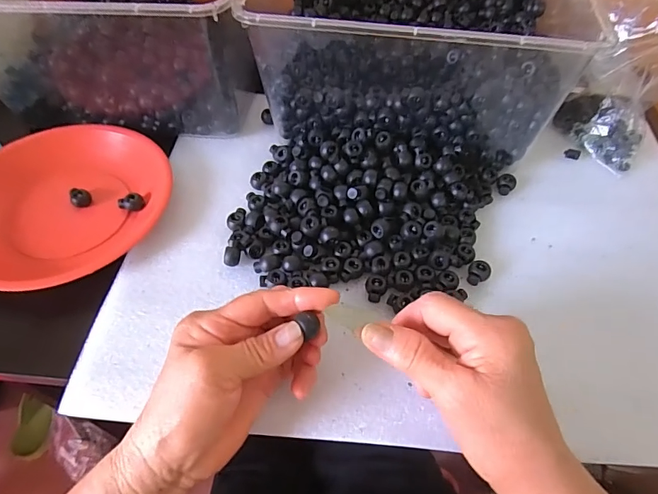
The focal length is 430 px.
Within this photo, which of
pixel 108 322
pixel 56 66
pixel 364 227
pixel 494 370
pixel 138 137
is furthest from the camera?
pixel 56 66

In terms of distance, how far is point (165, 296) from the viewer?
34.7 centimetres

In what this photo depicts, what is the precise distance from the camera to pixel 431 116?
39.3 centimetres

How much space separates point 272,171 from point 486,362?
0.276 metres

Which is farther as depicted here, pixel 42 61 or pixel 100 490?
pixel 42 61

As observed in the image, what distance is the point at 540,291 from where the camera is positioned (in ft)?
1.188

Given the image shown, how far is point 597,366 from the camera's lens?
32.5cm

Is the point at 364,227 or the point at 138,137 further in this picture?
the point at 138,137

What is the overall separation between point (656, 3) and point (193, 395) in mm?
511

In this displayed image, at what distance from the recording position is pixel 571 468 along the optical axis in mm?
220

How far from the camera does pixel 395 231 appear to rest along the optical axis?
1.226 ft

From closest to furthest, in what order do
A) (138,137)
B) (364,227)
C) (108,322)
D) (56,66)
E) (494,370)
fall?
1. (494,370)
2. (108,322)
3. (364,227)
4. (138,137)
5. (56,66)

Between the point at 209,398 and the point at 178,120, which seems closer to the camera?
the point at 209,398

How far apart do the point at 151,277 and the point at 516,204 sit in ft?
1.106

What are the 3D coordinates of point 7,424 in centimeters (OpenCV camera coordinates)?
(-71.7, 39.5, 95.5)

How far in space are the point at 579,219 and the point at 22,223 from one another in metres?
0.519

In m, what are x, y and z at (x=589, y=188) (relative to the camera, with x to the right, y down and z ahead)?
(0.255, -0.057, 0.420)

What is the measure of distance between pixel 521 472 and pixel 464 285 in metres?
0.161

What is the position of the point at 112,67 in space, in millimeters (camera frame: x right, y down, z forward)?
(-226, -187, 447)

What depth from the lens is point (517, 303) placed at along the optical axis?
1.161 ft

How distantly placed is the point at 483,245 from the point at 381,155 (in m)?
0.125

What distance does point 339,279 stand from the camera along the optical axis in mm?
353

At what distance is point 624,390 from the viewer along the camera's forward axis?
0.311 meters
